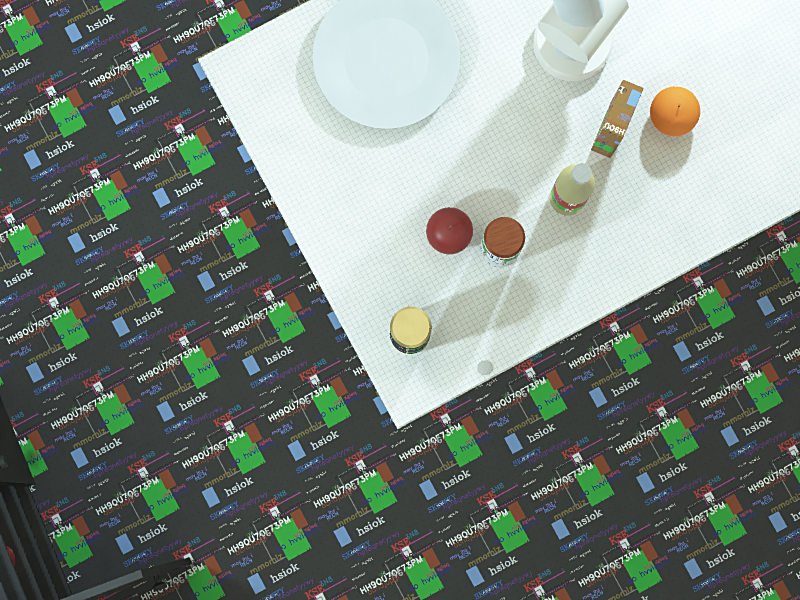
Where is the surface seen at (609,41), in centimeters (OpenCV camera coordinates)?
(34.5, -42.6, 308.4)

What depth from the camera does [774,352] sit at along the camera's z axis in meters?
3.914

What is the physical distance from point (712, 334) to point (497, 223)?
1.096m

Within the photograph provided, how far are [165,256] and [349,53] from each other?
0.967 m

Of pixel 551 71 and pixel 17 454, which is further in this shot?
pixel 17 454

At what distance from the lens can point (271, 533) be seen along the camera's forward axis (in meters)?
3.865

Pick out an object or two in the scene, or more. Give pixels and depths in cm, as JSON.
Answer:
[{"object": "bottle", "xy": [572, 189], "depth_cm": 291.8}]

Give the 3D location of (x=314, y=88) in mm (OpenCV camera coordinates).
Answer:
(-142, -351, 3108)

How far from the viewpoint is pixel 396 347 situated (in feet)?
9.945

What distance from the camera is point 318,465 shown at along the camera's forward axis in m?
3.881

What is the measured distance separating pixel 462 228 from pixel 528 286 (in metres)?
0.155

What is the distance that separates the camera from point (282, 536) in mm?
3865

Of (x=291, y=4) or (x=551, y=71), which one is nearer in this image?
(x=551, y=71)

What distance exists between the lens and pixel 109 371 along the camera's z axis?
153.53 inches

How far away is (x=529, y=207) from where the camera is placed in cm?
308.8

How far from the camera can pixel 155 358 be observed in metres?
3.903

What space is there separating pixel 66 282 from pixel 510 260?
1.266 metres
